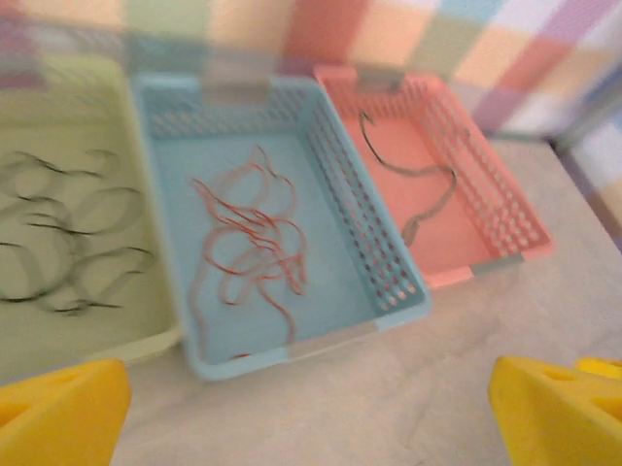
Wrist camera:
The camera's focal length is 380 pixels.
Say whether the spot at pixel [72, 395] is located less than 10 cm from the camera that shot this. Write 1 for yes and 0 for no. 1
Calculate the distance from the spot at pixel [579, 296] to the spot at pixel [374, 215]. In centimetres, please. 35.6 cm
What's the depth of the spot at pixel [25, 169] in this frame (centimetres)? 36.7 cm
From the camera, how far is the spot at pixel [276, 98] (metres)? 0.438 m
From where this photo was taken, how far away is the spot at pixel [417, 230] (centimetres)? 48.7 cm
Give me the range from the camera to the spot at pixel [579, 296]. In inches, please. 20.6 in
